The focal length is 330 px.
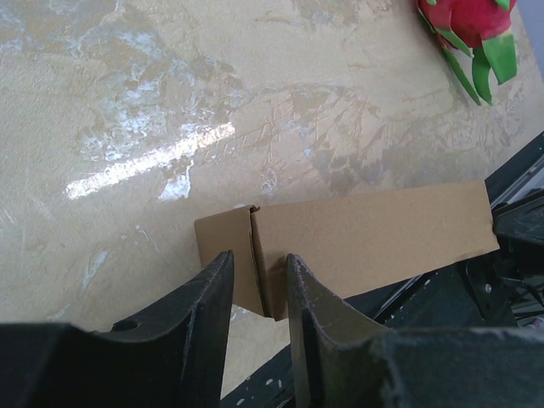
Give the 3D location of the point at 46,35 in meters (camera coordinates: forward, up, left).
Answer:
(0.195, 0.102, 0.137)

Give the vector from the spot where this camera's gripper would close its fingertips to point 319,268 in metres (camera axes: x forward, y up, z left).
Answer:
(0.010, -0.005, -0.028)

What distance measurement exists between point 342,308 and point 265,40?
0.242 meters

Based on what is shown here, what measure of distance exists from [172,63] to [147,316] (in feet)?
0.654

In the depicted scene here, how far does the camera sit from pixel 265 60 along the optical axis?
264 millimetres

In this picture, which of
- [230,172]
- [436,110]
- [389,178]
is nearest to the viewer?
[230,172]

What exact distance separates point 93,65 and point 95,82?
12 mm

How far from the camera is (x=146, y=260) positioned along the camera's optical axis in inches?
8.19

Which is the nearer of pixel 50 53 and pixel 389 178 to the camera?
pixel 50 53

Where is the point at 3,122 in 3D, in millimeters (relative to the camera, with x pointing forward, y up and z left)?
(181, 46, 151)

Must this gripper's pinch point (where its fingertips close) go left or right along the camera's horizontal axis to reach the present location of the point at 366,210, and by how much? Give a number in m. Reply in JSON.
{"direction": "right", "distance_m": 0.056}

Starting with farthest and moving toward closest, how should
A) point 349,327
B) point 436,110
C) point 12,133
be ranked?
1. point 436,110
2. point 12,133
3. point 349,327

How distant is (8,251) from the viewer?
176mm

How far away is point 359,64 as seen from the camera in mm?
312

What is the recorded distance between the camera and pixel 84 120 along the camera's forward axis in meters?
0.200

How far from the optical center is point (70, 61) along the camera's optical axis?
19.9cm

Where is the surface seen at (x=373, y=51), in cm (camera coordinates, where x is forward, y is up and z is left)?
(32.3, 15.2, -9.4)

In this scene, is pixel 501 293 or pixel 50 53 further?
pixel 501 293

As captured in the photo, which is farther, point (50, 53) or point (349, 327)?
point (50, 53)

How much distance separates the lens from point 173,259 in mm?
216

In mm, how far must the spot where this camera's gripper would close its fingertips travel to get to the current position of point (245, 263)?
11

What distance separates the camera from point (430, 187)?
0.665 feet

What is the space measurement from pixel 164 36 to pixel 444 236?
0.228m

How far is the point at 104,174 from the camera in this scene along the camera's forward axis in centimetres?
20.2

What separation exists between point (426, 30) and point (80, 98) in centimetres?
35.5

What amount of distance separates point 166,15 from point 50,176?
5.27 inches

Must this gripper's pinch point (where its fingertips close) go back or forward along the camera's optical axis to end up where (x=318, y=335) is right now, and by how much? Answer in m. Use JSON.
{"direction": "back", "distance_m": 0.082}
